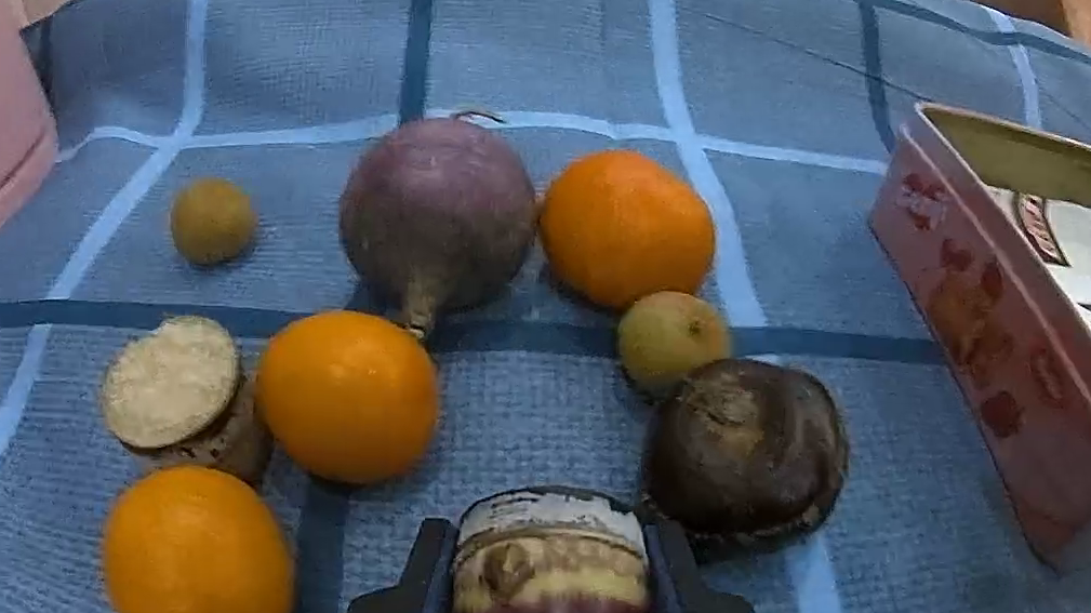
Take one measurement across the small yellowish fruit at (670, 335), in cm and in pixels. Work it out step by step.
Actual size ≈ 2.5 cm
Endpoints: (622, 364), (714, 309)
Size in pixels = √((714 - 622)² + (364 - 309)²) = 107 px
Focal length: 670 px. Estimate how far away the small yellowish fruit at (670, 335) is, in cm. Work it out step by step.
Depth = focal length × actual size / size in pixels = 670 × 2.5 / 107 = 15.7 cm
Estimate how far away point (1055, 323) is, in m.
0.128
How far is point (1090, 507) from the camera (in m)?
0.114
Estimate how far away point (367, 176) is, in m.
0.148
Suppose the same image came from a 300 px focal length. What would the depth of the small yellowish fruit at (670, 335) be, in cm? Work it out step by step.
Depth = focal length × actual size / size in pixels = 300 × 2.5 / 107 = 7.0 cm
